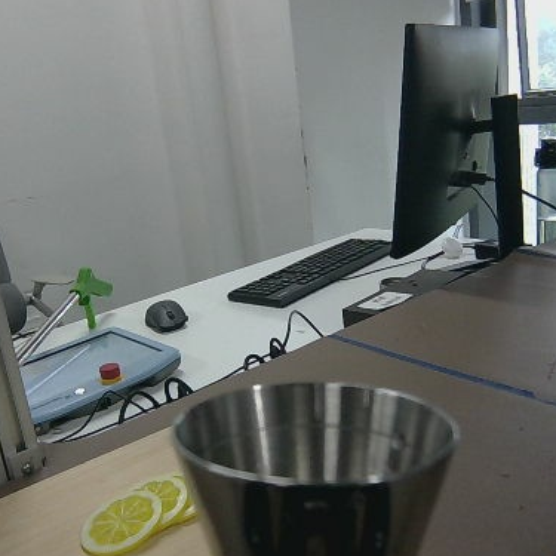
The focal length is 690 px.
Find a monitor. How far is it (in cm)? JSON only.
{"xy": [455, 116], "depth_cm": 107.4}
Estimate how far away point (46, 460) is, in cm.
60.9
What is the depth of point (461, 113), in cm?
109.9
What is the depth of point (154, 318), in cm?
126.9
